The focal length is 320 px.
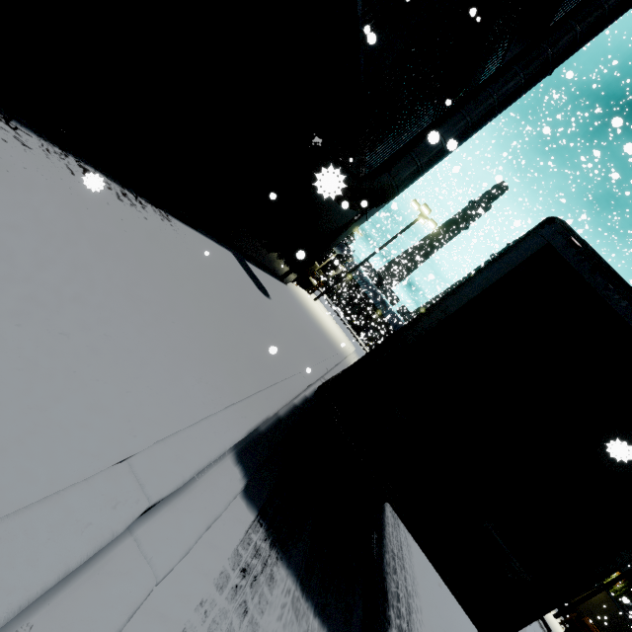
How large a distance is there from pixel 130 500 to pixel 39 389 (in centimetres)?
85

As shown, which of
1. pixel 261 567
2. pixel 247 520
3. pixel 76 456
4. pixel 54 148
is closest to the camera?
pixel 76 456

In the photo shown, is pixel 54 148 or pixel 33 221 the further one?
pixel 54 148

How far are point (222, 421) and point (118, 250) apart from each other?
7.74 feet

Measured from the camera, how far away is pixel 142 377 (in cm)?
267

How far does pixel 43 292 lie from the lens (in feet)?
7.75

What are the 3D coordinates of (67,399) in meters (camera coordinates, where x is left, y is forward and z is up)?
(1.56, 1.98, -0.52)

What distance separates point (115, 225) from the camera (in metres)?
4.07

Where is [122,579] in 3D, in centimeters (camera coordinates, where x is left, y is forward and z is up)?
(108, 176, -147)

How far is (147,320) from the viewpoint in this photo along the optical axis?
3307mm

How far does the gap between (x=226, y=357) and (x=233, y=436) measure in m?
1.37

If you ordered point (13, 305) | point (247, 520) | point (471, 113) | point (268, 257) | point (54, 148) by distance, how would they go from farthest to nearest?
point (268, 257) > point (471, 113) > point (54, 148) > point (247, 520) > point (13, 305)

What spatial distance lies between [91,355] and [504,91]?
1079 centimetres

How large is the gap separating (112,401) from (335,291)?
201 feet

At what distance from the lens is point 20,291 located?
2189 millimetres

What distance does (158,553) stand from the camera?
2014 mm

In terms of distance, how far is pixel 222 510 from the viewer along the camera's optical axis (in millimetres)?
2717

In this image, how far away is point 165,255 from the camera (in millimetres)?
4855

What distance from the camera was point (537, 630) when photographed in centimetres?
1282

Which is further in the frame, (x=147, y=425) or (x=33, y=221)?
(x=33, y=221)

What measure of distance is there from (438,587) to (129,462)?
7.16 metres

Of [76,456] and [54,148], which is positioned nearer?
[76,456]

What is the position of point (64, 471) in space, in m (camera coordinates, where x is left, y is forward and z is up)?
(1.34, 1.69, -0.83)
